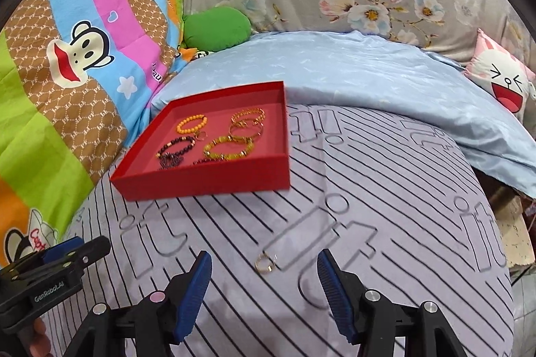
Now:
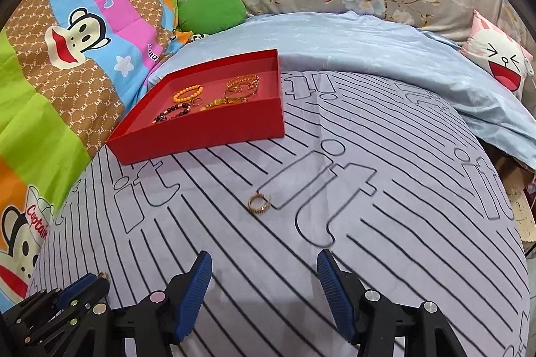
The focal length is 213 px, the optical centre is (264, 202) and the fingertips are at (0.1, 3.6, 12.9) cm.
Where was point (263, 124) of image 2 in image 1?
[269, 178]
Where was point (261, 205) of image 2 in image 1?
[267, 266]
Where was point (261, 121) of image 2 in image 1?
[267, 175]
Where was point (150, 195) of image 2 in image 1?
[157, 242]
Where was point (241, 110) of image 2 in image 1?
[247, 166]
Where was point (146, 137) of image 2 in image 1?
[152, 181]
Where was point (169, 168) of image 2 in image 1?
[175, 215]
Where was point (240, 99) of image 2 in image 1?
[246, 141]
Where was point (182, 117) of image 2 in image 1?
[187, 163]
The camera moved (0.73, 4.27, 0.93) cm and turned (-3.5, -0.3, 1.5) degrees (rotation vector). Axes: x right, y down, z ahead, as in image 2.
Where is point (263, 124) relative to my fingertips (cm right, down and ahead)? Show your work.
Same point in image 1: (269, 178)
Lens distortion: too large to triangulate
Estimated depth ≈ 21.2 cm
Right of the camera ≈ -0.1 cm
Down from the camera ≈ -8.2 cm
From the fingertips = (right, down, depth) − fingertips = (-0.1, -8.2, 21.2) − (0.1, 3.6, 12.9) = (-0.2, -11.8, 8.3) cm
Between the fingers? no
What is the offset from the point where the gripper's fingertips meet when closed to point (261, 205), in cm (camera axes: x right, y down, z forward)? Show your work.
Same point in image 1: (267, 266)
Lens distortion: small
Corrected for the turn = (267, 266) rotated by (3.5, 0.3, -1.5) degrees = (270, 252)
Disparity in y = 252 − 205 = 47 px
Pixels from centre = 252 − 202 = 50 px
Depth = (focal length × move down − pixels from centre × move ahead) / disparity = (213 × 4.27 − 50 × 0.93) / 47 = (909.51 − 46.5) / 47 = 863.01 / 47 = 18.4 cm
Right of the camera = (x − centre x) × depth / focal length = (261 − 264) × 18.4 / 213 = -0.3 cm
Down from the camera = (y − centre y) × depth / focal length = (205 − 202) × 18.4 / 213 = 0.3 cm
From the fingertips = (right, down, depth) − fingertips = (-0.3, 0.3, 18.4) − (0.1, 3.6, 12.9) = (-0.4, -3.3, 5.5) cm
Between the fingers? no
